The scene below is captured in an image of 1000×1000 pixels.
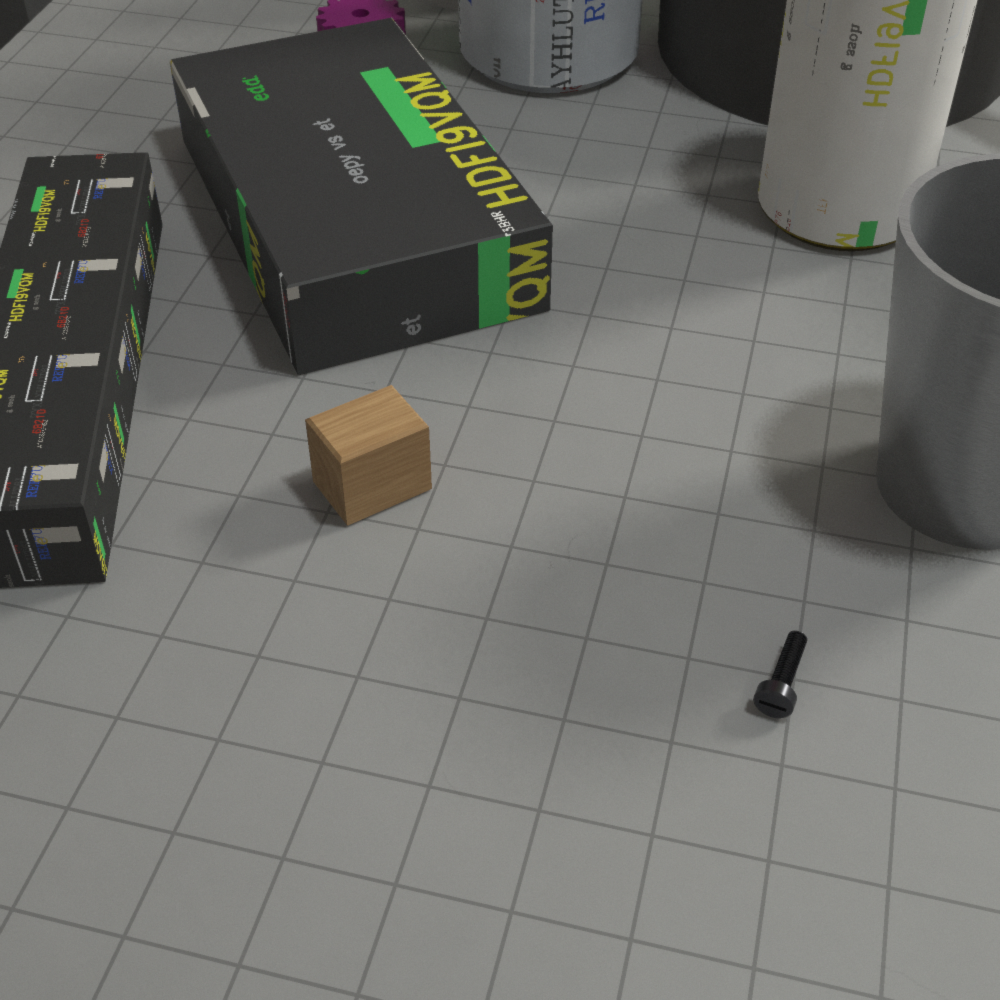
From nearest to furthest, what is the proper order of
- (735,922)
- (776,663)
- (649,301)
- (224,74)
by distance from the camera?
(735,922)
(776,663)
(649,301)
(224,74)

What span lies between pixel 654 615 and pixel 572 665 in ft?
0.103

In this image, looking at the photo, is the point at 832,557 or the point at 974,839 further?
the point at 832,557

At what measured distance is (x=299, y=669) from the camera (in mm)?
408

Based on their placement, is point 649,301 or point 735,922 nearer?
point 735,922

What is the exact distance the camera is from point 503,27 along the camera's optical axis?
619 millimetres

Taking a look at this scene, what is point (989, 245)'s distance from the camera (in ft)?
1.431

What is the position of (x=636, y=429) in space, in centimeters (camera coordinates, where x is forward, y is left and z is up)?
(48.1, -4.6, 2.4)

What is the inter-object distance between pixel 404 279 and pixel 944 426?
18.9cm

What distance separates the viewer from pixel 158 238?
1.820ft

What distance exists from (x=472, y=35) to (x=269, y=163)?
156 millimetres

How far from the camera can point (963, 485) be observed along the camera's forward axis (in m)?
0.421

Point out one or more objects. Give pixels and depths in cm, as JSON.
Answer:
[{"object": "bolt", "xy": [779, 688], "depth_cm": 38.9}, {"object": "block", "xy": [369, 454], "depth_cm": 43.3}]

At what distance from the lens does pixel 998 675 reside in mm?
407

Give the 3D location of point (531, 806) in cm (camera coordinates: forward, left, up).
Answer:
(37.6, -0.8, -8.1)

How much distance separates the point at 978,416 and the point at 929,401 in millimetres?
15

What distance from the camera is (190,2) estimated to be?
0.705 metres

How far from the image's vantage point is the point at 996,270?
44.1 centimetres
